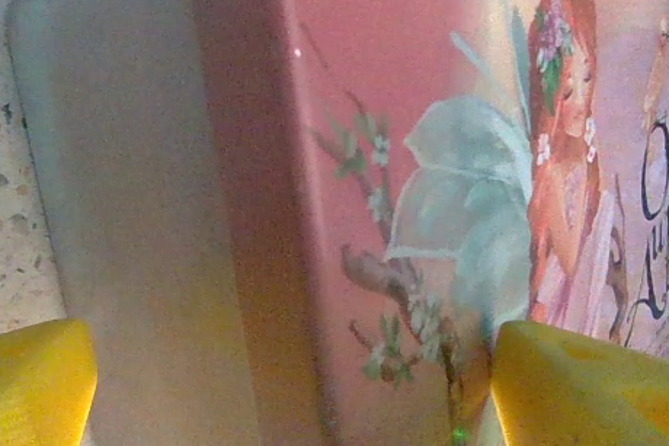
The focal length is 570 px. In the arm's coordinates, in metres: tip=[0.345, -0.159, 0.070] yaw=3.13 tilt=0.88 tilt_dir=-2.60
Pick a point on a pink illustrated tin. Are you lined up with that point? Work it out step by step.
Pink illustrated tin: at (394, 106)
Where the gripper would land if it went straight down: (291, 350)
Error right in the picture ≈ -0.007 m, ignoring height (the point only appears right of the landing spot because of the viewpoint)
Error up in the picture ≈ 0.040 m
Picture right, in the arm's axes = (cos(yaw), sin(yaw)) = (cos(3.13), sin(3.13)) = (-1.000, 0.012)
Picture up, in the arm's axes = (-sin(yaw), cos(yaw)) = (-0.012, -1.000)
Move = error right · picture right + error up · picture up = -0.007 · (-1.000, 0.012) + 0.040 · (-0.012, -1.000) = (0.007, -0.040) m
Goal = tip + move = (0.345, -0.159) + (0.007, -0.040) = (0.352, -0.199) m
Distance to move = √(0.007² + (-0.040)²) = 0.041 m
Lined up (within 0.02 m)? 0.041 ≥ 0.02, so no
